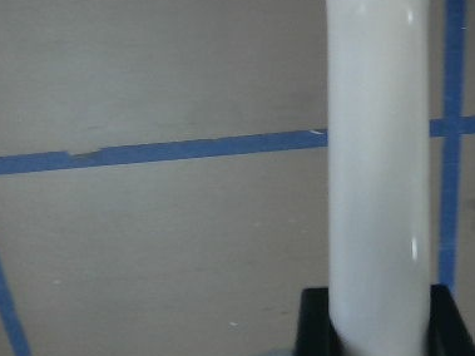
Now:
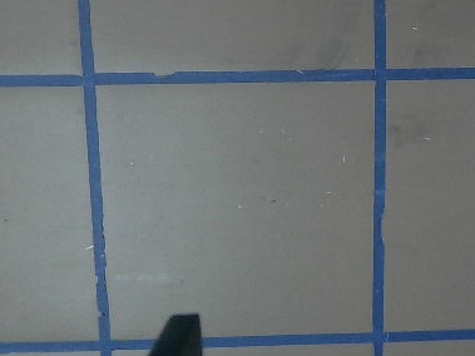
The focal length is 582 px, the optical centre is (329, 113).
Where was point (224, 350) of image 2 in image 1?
out of view
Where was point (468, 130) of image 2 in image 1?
out of view
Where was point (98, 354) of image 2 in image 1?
out of view
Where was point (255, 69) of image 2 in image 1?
[237, 134]
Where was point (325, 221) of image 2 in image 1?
hidden
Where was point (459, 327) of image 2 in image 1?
out of view
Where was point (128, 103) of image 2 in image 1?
[32, 199]
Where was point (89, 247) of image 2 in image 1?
out of view
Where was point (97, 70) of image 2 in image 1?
out of view
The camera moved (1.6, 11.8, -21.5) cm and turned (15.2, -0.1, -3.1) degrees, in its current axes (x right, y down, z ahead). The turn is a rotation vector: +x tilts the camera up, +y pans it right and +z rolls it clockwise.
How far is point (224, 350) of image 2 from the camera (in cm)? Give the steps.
In image 1: out of view, so can't triangulate
Estimated depth: about 52.2 cm
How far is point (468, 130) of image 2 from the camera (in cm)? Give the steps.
In image 1: out of view, so can't triangulate
Estimated depth: about 50.1 cm
